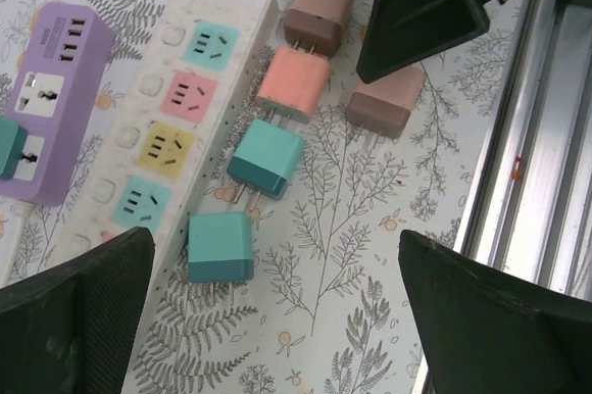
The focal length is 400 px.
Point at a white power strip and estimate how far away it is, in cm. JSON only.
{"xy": [167, 125], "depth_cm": 28.3}
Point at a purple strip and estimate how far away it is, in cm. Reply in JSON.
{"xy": [55, 95], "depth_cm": 30.6}
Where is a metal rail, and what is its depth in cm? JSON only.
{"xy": [535, 145], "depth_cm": 27.8}
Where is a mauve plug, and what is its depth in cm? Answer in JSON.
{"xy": [385, 109], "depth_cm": 27.1}
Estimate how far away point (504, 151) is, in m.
0.280
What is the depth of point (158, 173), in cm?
27.7
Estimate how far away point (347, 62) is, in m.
0.308
